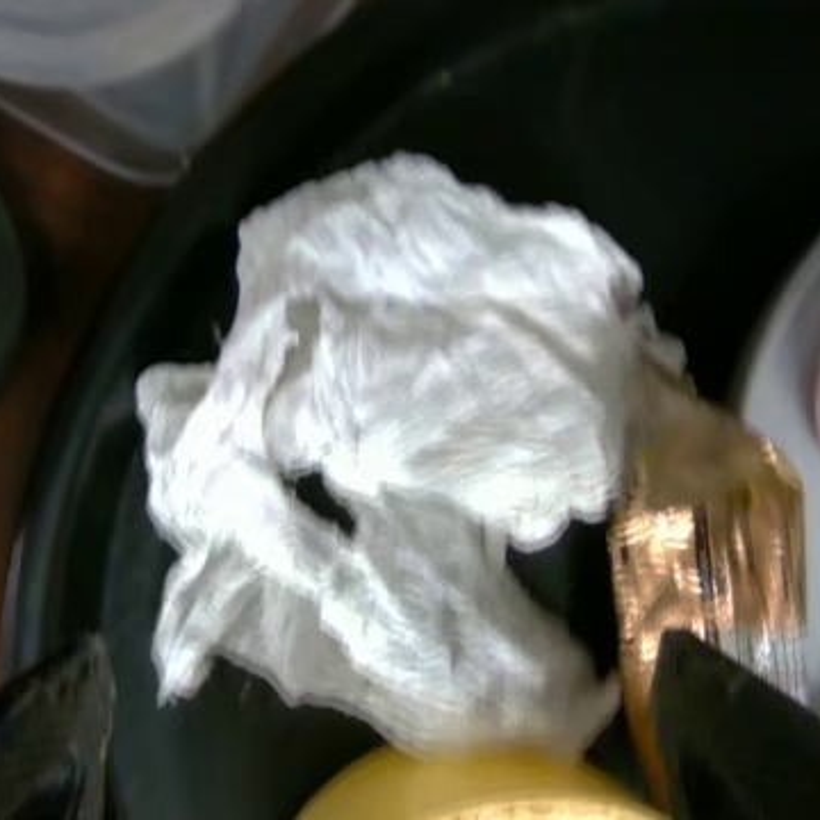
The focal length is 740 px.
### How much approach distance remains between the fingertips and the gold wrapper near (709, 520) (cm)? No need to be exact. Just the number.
6

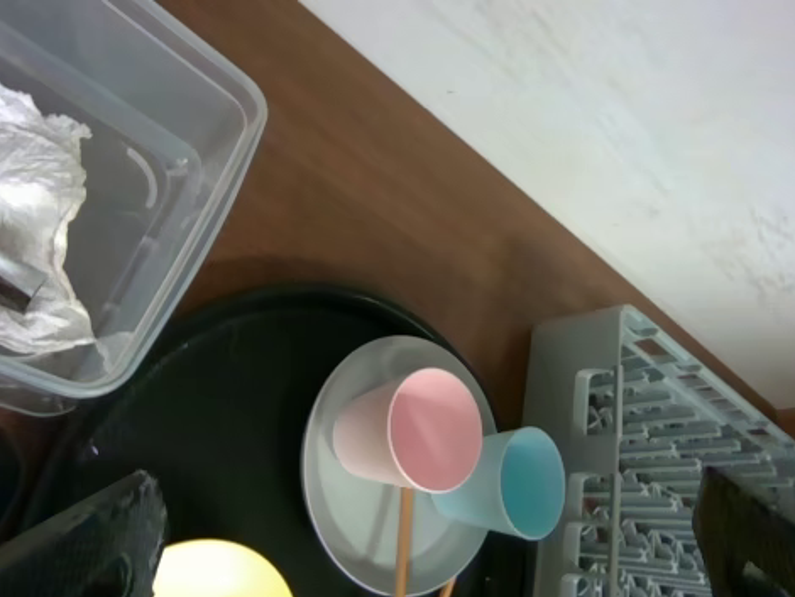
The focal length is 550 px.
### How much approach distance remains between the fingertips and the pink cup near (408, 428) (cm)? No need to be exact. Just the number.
20

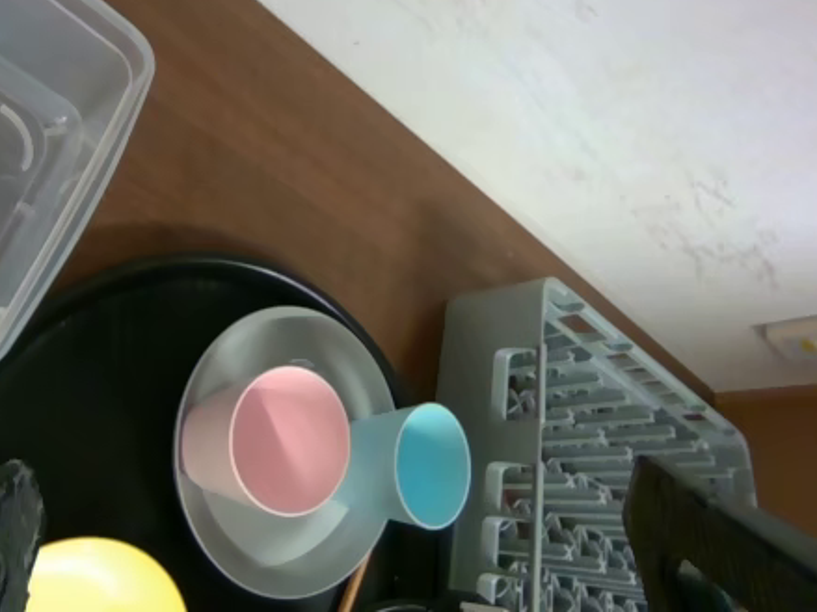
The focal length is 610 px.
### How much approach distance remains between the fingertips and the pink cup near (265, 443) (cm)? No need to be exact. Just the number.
19

